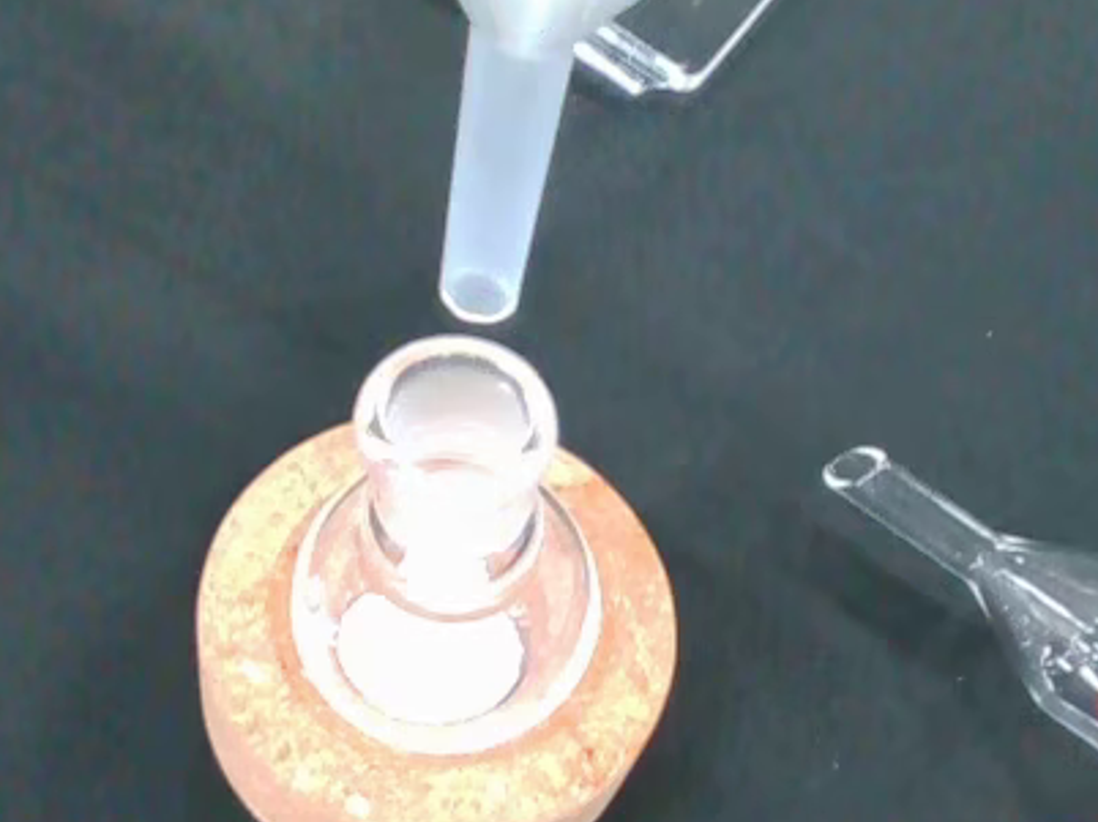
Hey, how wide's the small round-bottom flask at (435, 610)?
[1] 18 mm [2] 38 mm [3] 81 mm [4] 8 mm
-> 3
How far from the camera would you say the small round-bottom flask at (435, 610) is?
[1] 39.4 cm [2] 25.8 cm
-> 2
